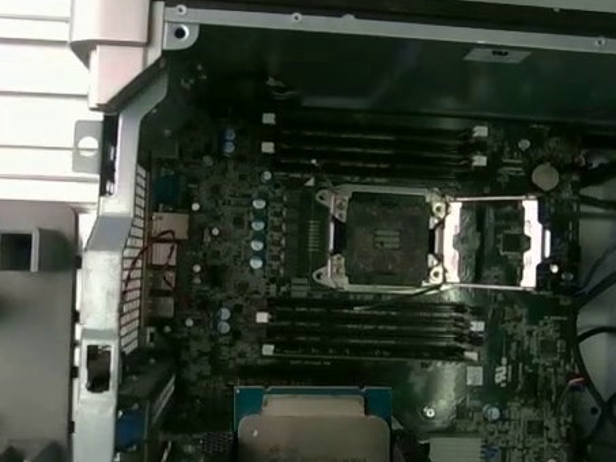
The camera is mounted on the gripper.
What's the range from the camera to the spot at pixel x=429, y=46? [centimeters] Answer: Approx. 25.2 centimeters.
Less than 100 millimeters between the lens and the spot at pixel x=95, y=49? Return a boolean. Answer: False
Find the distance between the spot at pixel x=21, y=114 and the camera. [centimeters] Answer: Approx. 38.5 centimeters.
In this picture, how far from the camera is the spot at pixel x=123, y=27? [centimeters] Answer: Approx. 22.6 centimeters.
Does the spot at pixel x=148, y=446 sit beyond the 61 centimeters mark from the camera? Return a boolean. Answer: False
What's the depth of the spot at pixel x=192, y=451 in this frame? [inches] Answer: Approx. 14.3 inches.
